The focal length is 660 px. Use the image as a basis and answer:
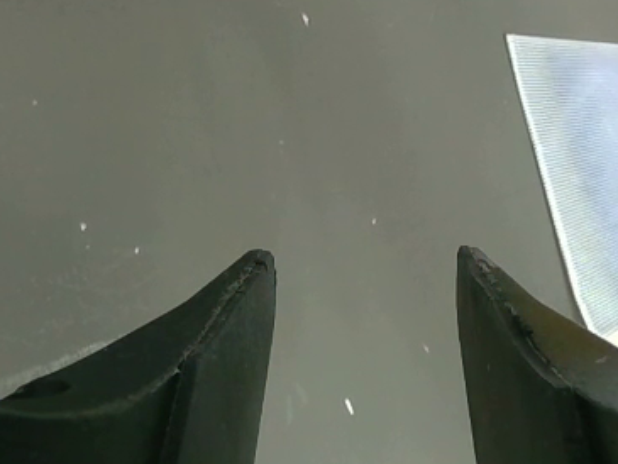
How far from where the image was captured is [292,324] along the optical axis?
0.956 feet

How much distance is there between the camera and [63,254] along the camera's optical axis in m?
0.231

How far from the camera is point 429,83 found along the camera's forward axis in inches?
15.24

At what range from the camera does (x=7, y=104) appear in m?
0.225

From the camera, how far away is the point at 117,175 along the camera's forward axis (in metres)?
0.248

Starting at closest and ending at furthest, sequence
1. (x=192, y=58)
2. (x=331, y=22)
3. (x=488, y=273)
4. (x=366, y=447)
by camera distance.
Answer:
(x=488, y=273) < (x=192, y=58) < (x=366, y=447) < (x=331, y=22)

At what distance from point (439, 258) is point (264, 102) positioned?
136 mm

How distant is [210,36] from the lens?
28.5 cm

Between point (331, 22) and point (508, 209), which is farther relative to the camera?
point (508, 209)

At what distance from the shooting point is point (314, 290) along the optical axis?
30.3cm

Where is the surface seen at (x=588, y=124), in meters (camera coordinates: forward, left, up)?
(0.520, -0.229, 0.088)

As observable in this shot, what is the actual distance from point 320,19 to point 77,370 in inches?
10.98

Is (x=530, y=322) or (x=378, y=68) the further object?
(x=378, y=68)

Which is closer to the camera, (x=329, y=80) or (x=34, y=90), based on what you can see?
(x=34, y=90)

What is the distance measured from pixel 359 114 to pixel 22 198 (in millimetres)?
175

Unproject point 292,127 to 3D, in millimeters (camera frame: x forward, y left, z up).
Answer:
(309, 8, 49)

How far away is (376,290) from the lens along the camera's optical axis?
1.080 feet

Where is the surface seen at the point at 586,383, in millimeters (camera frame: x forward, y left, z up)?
(74, -31, -17)

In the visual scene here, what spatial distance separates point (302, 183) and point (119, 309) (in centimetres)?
10.4

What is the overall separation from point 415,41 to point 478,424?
0.999ft

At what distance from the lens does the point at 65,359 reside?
0.227 meters

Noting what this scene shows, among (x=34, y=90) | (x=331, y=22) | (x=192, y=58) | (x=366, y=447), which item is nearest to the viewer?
(x=34, y=90)

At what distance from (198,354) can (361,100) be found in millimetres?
271
